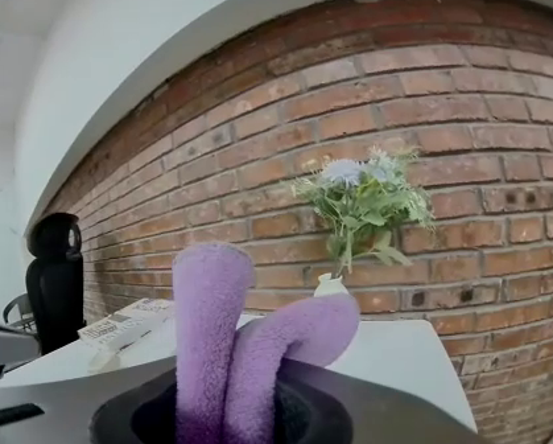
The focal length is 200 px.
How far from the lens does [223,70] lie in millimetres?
455

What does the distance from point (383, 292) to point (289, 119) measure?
15.82 inches

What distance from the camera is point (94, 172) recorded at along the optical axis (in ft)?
2.23

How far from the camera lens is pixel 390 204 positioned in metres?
0.25

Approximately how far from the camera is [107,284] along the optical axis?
2.335 ft

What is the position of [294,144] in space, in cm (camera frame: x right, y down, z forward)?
(4.2, -16.2, 42.2)

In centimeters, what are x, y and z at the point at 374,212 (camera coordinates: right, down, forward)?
(12.7, -1.5, 26.1)

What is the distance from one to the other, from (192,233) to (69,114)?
30.56 inches

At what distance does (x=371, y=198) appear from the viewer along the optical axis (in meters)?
0.27

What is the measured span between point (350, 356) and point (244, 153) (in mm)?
454

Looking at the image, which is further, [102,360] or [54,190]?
[54,190]

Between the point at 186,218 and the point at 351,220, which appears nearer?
the point at 351,220

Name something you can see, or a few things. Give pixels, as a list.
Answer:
- cloth (214,340)

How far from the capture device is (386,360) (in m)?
0.26

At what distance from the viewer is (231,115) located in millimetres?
459

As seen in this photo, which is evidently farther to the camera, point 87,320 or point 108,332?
point 87,320

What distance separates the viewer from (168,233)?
54.5 centimetres
